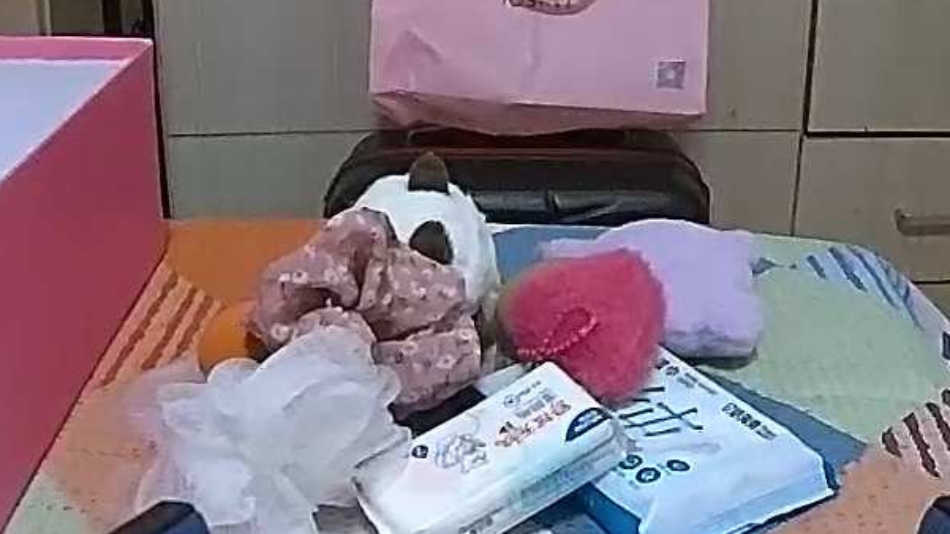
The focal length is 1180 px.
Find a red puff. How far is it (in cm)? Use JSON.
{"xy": [590, 321], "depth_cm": 42.2}
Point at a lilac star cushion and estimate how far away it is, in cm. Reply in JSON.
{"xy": [701, 289], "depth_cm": 49.3}
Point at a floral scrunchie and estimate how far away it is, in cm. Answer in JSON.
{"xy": [392, 305], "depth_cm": 42.3}
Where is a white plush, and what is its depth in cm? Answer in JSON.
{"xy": [424, 226], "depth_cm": 46.3}
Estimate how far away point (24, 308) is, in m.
0.390
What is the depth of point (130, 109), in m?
0.519
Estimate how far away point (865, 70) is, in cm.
128.7
